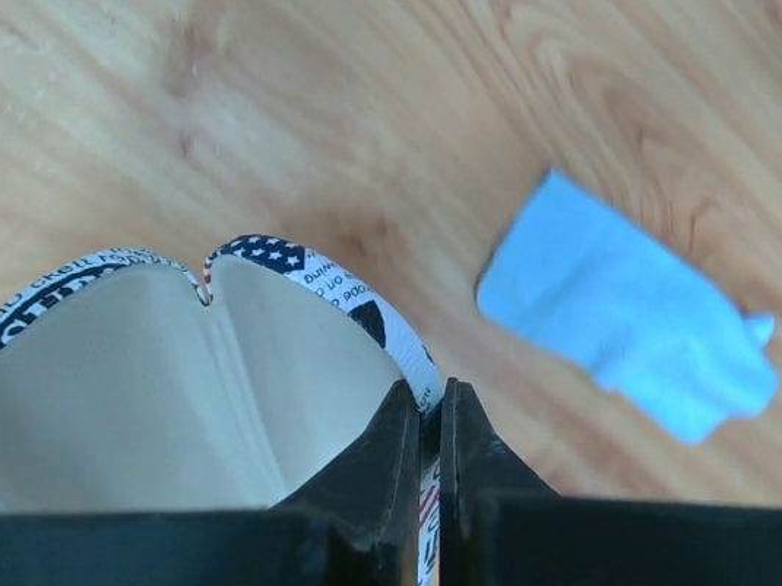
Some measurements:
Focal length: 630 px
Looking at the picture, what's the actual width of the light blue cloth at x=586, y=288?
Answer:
6.0 centimetres
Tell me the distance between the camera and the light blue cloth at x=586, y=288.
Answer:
25.2 centimetres
